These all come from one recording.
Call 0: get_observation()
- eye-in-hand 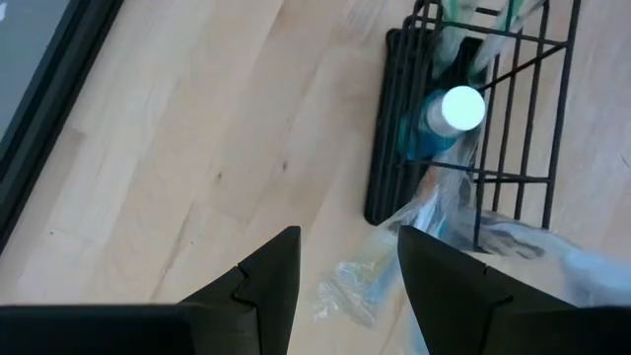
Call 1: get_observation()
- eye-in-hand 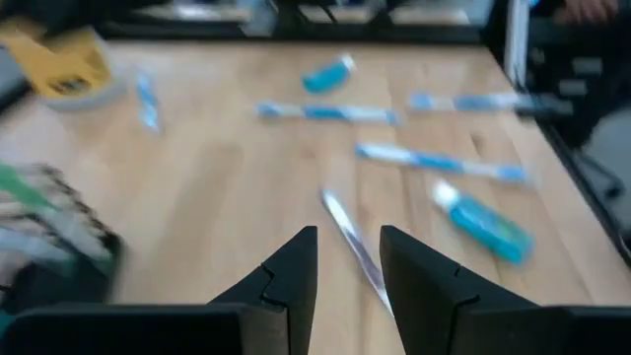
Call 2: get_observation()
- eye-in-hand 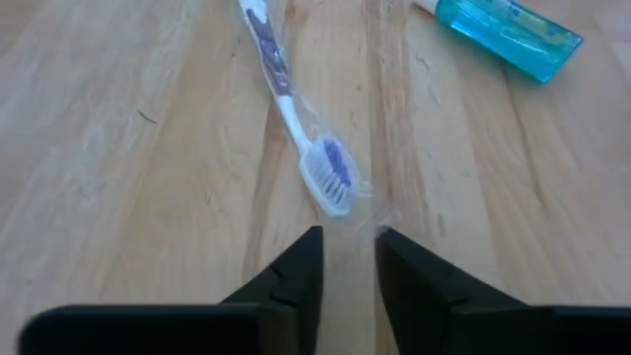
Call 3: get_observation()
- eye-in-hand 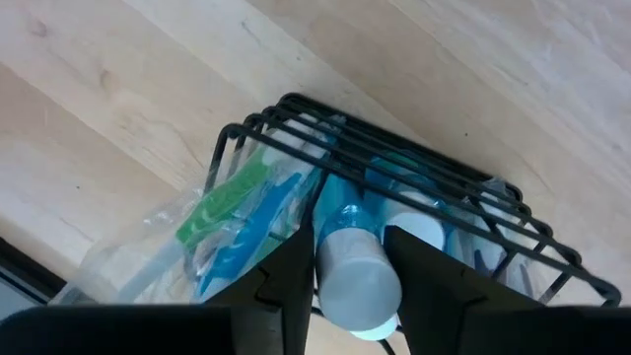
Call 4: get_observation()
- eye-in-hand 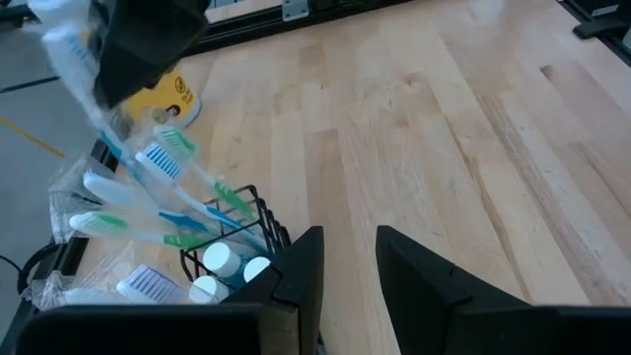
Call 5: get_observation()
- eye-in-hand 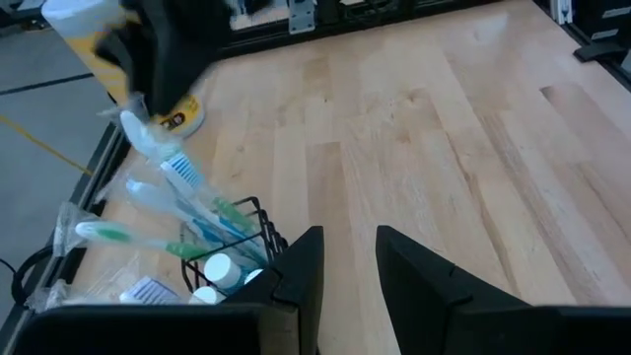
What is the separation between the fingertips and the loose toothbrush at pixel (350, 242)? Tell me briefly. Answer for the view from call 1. approx 18.1 cm
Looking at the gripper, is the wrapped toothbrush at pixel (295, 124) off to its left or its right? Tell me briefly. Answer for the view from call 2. My answer: left.
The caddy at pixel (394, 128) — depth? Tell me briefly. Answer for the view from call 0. Depth: 23.7 cm.
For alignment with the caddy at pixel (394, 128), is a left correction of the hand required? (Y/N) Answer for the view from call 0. N.
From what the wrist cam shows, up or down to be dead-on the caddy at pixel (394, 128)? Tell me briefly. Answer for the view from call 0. Needs to go up.
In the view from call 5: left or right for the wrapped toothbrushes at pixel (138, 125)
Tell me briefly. left
